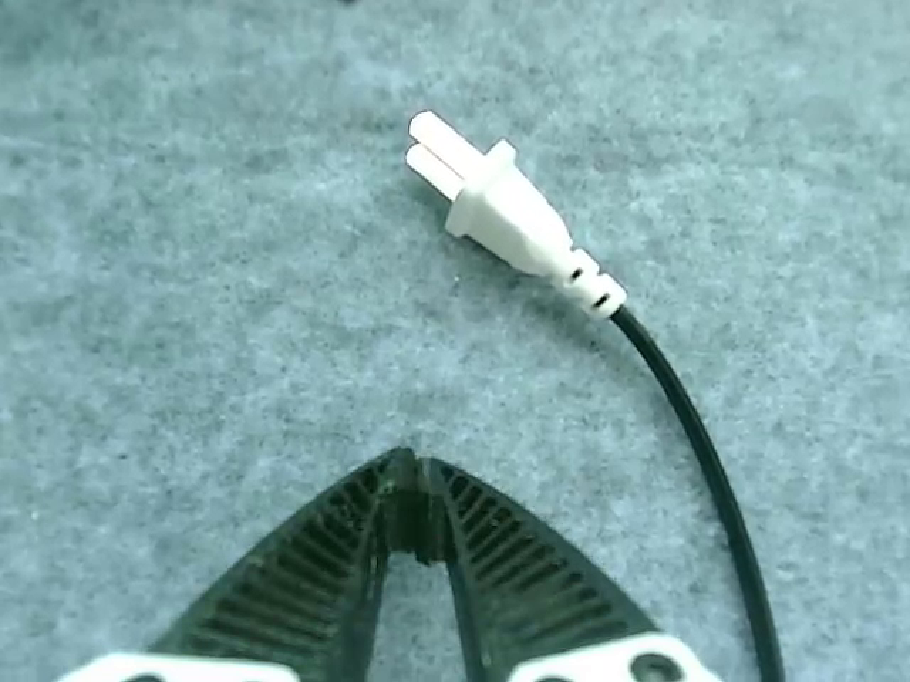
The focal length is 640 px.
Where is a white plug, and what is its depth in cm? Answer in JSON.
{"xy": [501, 209], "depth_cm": 12.0}
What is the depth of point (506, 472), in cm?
13.1
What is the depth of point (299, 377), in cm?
13.0
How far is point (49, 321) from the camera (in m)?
0.13
